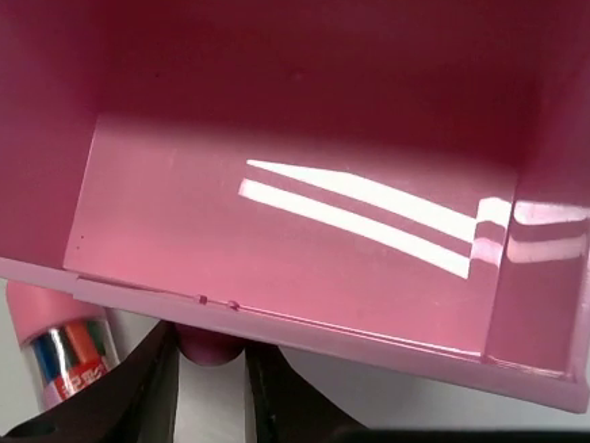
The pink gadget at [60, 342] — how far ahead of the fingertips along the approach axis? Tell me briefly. Something like 4.5 centimetres.
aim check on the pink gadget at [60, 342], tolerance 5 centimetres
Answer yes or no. no
